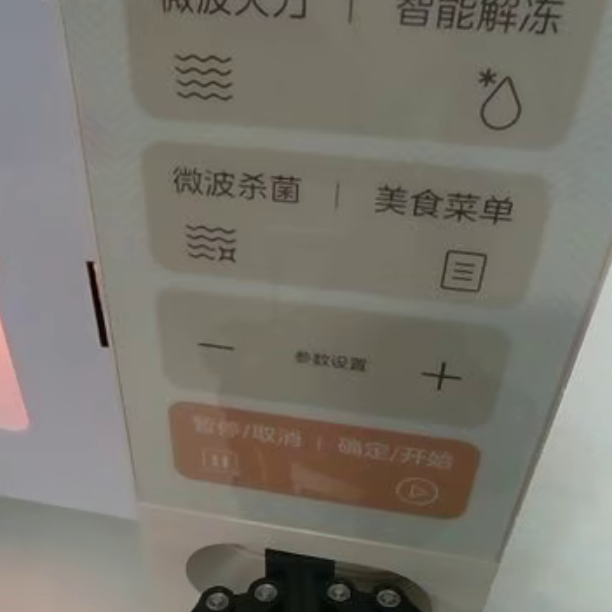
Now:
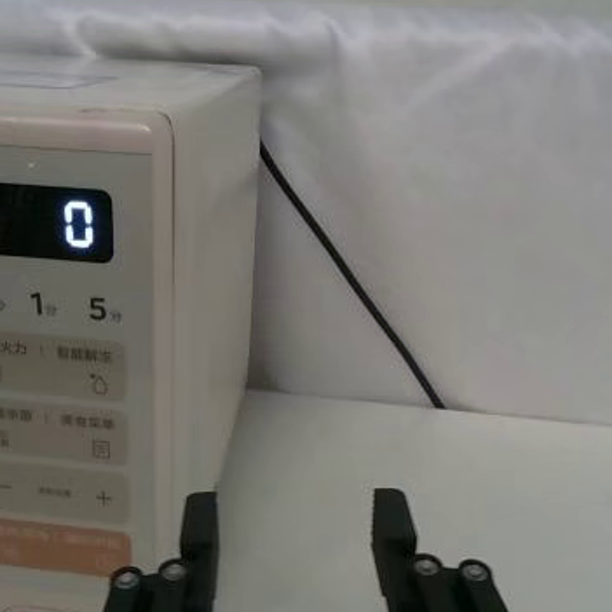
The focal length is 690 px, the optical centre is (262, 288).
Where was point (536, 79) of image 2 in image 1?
out of view
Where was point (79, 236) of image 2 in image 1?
out of view
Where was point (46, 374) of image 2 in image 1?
[355, 75]
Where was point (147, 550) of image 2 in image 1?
[505, 476]
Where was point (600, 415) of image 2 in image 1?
out of view
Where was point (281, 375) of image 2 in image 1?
hidden
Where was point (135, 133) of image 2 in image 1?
out of view
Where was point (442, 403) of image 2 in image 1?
out of view
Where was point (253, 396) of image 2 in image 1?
hidden
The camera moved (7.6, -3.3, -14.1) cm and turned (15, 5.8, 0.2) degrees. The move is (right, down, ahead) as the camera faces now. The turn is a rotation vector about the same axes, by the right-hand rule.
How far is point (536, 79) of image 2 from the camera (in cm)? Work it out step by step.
Same point in image 1: out of view, so can't triangulate
Depth ≈ 44.7 cm
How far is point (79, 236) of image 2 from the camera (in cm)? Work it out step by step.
Same point in image 1: out of view, so can't triangulate
Depth ≈ 21.5 cm
